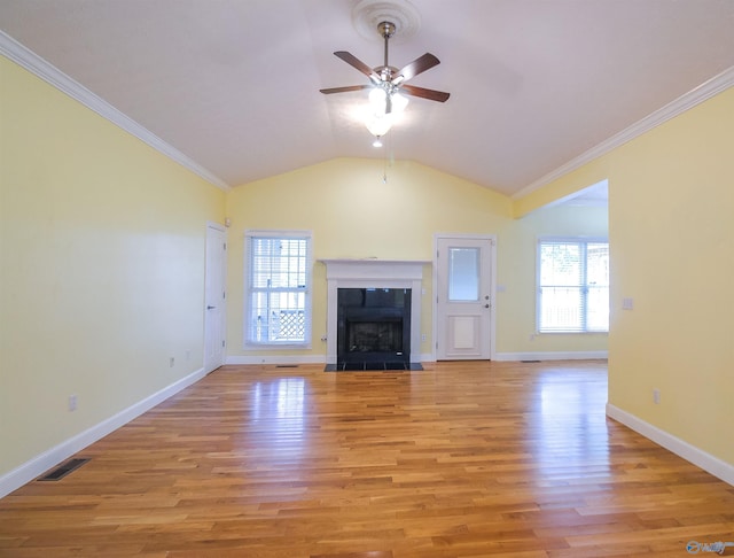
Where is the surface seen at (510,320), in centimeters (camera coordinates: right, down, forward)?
(238, 69, 509)

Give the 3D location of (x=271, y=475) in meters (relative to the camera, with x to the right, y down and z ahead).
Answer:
(-0.63, 1.30, 2.03)

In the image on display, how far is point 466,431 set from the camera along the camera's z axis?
2680 mm

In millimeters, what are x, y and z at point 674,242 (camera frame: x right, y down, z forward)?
(2392, -281, 2395)

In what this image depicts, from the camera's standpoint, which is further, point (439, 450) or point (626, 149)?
point (626, 149)

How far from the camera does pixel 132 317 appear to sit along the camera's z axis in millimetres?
2809

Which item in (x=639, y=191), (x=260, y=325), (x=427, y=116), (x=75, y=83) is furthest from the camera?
(x=260, y=325)

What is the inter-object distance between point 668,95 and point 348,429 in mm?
3614

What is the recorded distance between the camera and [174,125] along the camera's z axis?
2.94 m

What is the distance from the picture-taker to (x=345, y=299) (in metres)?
4.75

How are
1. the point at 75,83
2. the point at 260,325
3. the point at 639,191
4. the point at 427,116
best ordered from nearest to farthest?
the point at 75,83, the point at 639,191, the point at 427,116, the point at 260,325

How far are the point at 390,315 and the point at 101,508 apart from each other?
12.0ft

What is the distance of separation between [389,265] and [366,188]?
1.30 metres

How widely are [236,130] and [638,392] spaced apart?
4618 millimetres

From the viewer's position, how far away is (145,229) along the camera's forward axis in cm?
296

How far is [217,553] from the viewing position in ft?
4.73

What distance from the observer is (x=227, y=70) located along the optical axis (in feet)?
7.99

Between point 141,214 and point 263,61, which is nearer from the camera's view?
point 263,61

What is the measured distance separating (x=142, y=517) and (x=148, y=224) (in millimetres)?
2447

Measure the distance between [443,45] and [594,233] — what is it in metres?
4.46

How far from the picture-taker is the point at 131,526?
1.60 metres

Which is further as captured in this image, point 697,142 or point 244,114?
point 244,114

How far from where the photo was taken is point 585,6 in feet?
5.95
